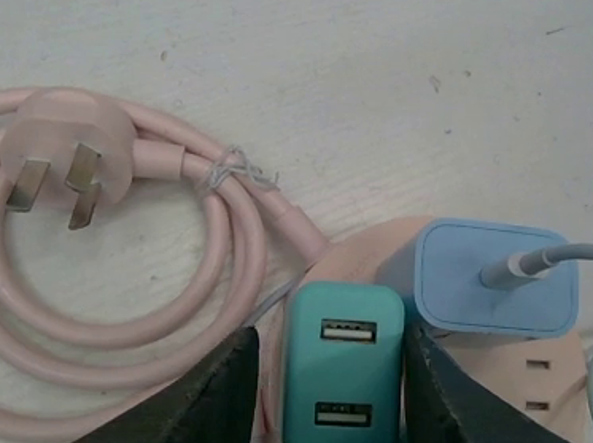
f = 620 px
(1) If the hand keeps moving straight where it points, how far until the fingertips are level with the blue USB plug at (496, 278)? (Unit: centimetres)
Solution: 0.7 cm.
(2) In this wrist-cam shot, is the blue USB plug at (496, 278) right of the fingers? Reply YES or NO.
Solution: YES.
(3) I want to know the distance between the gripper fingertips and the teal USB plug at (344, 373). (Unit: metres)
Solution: 0.014 m.
